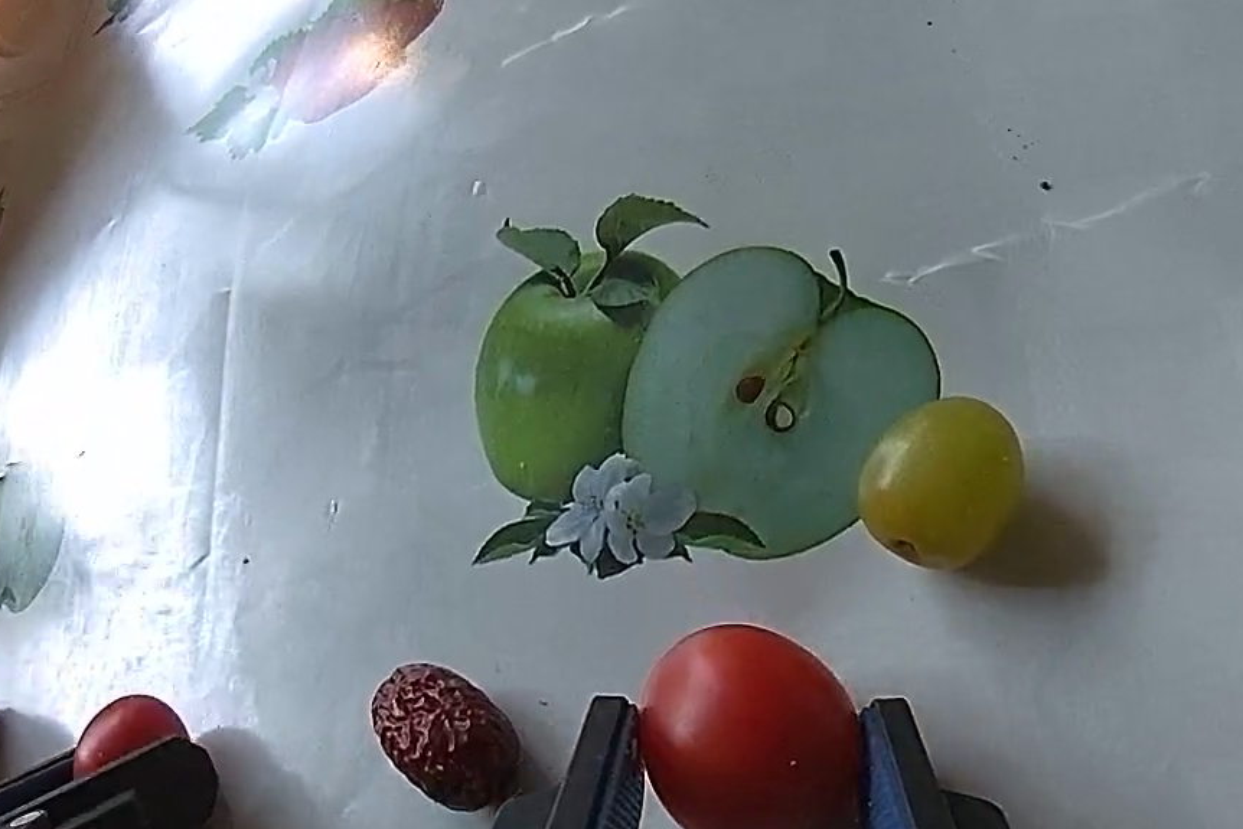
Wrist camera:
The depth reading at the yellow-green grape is 5 in.
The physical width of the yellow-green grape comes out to 1 in.
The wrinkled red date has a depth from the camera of 5 in.
